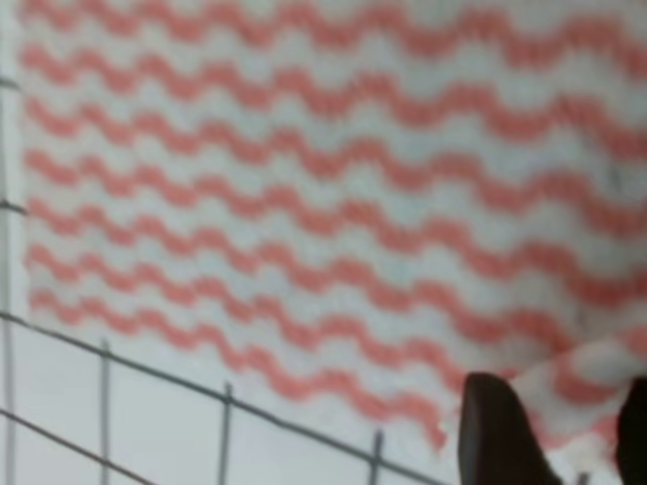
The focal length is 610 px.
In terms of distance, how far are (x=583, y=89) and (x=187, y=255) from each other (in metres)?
0.107

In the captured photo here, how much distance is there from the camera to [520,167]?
13.1 centimetres

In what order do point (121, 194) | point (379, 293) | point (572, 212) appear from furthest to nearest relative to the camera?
1. point (121, 194)
2. point (379, 293)
3. point (572, 212)

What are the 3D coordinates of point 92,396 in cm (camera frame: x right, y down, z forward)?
(-7.2, 4.5, 20.3)

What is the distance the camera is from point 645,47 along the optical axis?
0.117m

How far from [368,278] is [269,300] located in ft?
0.097

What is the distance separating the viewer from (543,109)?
0.416 ft

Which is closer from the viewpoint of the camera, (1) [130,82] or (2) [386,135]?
(2) [386,135]

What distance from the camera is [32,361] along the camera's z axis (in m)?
0.212

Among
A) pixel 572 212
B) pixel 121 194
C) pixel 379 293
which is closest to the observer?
pixel 572 212

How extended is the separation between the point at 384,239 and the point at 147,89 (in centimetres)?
7.7

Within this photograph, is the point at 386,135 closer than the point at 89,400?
Yes

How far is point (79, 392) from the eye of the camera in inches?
8.09

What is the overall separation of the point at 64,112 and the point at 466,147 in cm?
11.8

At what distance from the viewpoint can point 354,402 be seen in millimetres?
159

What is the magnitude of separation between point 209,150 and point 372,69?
4.9 cm

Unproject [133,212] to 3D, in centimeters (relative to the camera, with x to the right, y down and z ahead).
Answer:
(-5.2, -1.4, 17.9)

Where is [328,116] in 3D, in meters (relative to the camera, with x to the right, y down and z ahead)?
(0.004, -0.034, 0.147)

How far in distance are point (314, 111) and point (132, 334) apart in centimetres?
9.1

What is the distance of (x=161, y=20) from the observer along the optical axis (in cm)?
16.1

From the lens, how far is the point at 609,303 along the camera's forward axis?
0.128m

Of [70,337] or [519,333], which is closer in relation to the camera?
[519,333]

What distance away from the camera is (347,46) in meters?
0.141
